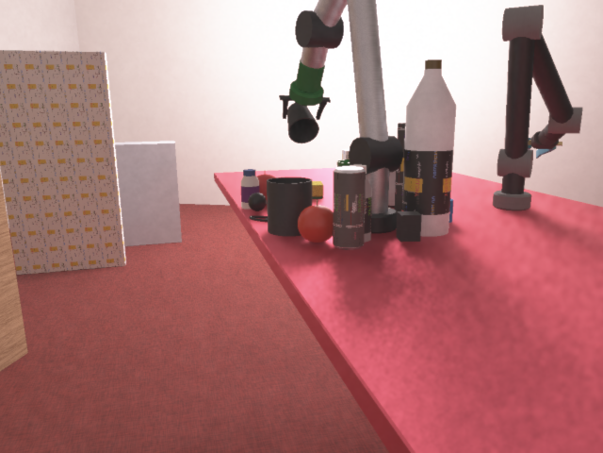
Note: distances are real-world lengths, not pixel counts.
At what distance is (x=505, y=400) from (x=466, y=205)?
2.738 feet

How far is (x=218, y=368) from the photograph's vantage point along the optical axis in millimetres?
1725

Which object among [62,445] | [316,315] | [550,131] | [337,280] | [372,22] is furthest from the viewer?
[62,445]

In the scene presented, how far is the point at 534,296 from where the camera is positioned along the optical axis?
628mm

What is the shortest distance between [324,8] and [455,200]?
0.568m

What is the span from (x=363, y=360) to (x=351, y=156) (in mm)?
542

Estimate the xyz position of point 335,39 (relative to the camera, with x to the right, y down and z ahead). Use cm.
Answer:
(6.9, -37.7, 100.5)

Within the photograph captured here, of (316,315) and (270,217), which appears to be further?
(270,217)

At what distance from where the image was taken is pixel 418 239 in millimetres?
881

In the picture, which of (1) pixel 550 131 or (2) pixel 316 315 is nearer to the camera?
(2) pixel 316 315

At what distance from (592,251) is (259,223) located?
60.2 centimetres

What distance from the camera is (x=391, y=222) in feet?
3.082

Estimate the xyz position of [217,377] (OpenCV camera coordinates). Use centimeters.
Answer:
(-28.3, 50.5, 167.1)

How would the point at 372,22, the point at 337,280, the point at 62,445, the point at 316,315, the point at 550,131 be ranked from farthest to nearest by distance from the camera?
1. the point at 62,445
2. the point at 550,131
3. the point at 372,22
4. the point at 337,280
5. the point at 316,315

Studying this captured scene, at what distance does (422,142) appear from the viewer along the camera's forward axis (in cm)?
87.9

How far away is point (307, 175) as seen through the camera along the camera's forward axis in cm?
172.0

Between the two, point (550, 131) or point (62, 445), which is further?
point (62, 445)

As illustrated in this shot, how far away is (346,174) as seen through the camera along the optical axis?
0.801m

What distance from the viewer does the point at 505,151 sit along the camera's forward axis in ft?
3.670

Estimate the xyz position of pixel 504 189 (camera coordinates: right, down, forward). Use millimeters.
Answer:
(464, -85, 1141)

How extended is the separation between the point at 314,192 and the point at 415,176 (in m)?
0.418

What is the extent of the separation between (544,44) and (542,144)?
0.362 metres

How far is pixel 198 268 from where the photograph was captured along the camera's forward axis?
278.2 centimetres
